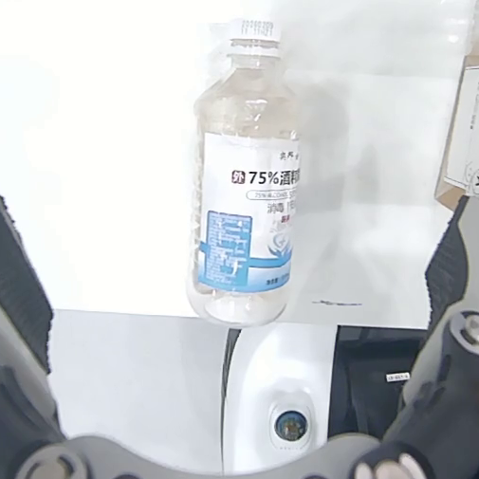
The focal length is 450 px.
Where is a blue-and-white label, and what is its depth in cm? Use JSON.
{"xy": [248, 196], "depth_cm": 25.2}
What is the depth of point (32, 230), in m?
0.323
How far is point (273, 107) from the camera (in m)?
0.252
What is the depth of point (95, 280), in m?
0.333
